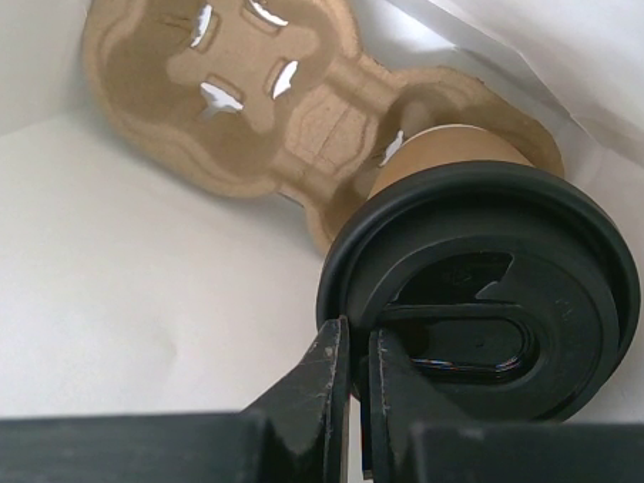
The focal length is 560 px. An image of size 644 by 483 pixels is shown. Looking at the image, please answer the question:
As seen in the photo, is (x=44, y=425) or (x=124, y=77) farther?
(x=124, y=77)

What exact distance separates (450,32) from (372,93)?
46mm

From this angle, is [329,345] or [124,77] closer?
[329,345]

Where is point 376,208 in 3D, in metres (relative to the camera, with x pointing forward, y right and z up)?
(0.139, 0.014, 0.008)

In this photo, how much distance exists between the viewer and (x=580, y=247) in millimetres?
132

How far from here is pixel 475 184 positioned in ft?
0.436

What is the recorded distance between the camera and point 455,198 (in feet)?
0.447

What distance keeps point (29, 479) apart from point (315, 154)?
26.7 centimetres

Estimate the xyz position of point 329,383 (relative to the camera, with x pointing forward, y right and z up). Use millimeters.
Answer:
(97, 1, -25)

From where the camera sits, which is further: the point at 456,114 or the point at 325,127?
the point at 325,127

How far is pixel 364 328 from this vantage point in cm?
13.8

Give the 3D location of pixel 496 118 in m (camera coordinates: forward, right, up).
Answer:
(0.223, 0.071, 0.050)

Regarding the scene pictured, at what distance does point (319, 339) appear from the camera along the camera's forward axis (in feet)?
0.411

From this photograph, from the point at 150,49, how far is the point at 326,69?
0.086 m

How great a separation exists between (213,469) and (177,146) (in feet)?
0.906

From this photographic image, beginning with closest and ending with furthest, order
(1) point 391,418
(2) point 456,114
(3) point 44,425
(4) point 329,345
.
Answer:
1. (3) point 44,425
2. (1) point 391,418
3. (4) point 329,345
4. (2) point 456,114

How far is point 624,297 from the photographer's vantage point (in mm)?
139

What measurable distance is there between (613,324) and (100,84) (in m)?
0.255

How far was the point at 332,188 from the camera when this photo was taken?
0.298 m

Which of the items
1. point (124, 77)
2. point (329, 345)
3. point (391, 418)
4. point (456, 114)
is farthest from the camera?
point (124, 77)

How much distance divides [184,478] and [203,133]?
10.78 inches

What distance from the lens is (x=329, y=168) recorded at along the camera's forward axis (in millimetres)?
294

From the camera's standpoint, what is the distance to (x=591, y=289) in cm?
12.9
